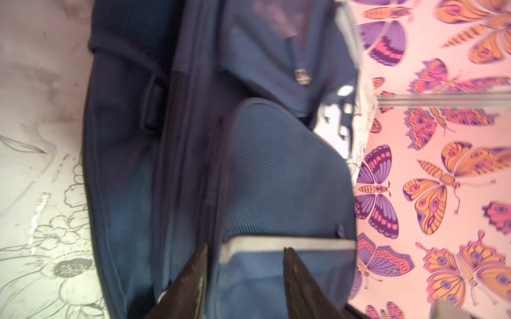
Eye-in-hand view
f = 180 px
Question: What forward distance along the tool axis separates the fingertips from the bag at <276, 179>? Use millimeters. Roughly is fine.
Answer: 57 millimetres

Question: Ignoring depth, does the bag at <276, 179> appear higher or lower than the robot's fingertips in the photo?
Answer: higher

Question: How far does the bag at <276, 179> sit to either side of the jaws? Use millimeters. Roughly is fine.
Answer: right: 26 millimetres

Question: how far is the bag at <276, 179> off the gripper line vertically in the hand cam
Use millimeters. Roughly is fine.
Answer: up: 8 millimetres

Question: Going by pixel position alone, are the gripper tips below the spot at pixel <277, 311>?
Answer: no

